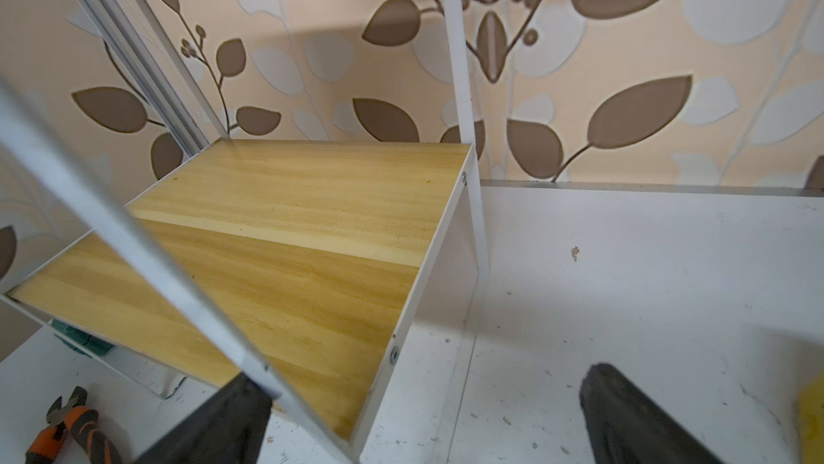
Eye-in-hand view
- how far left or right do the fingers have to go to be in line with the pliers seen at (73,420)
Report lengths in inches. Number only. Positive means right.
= -13.3
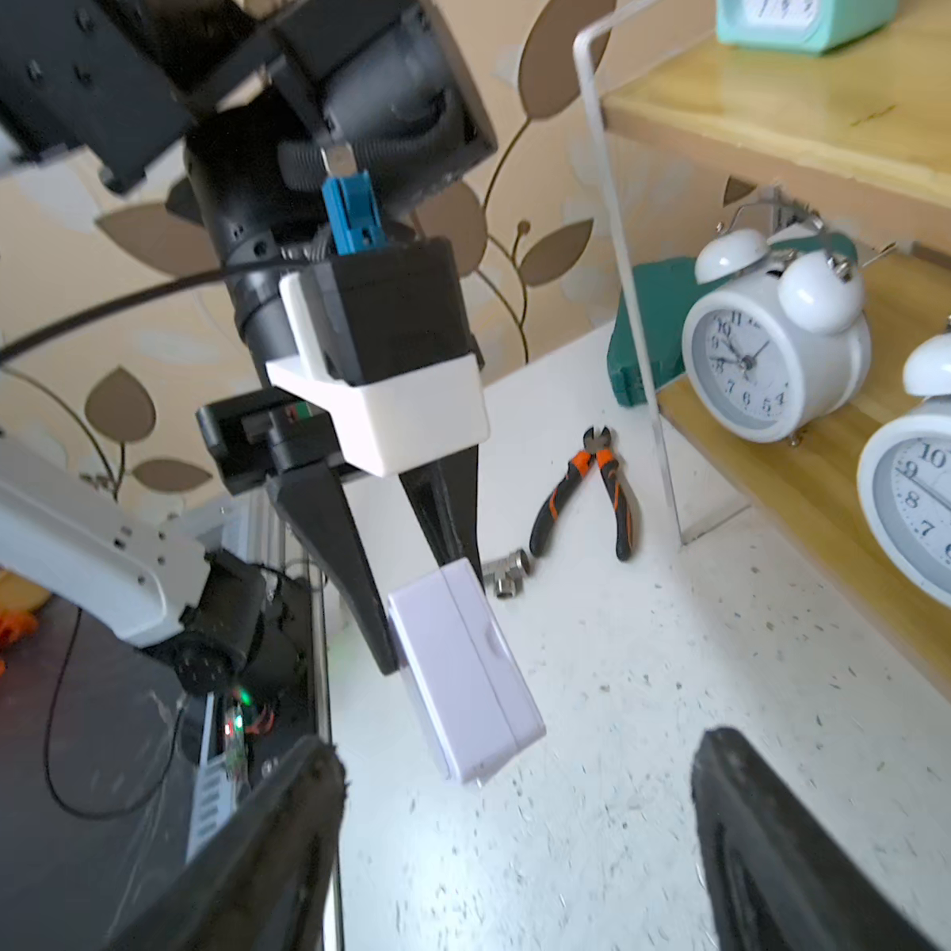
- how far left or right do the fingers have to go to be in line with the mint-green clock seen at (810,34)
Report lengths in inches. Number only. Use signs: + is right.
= +4.0
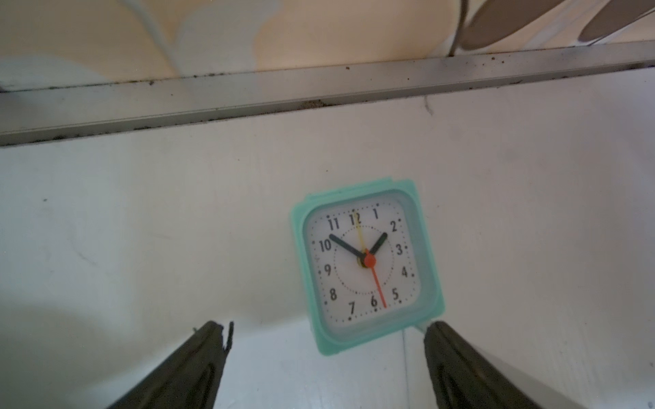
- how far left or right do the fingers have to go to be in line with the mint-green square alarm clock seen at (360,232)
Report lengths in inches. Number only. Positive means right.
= +0.8
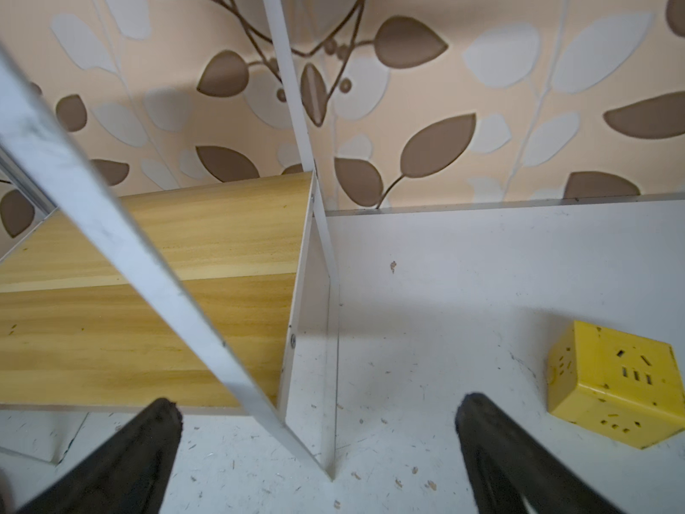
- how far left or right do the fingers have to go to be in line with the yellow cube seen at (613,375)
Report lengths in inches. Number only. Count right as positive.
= +8.6
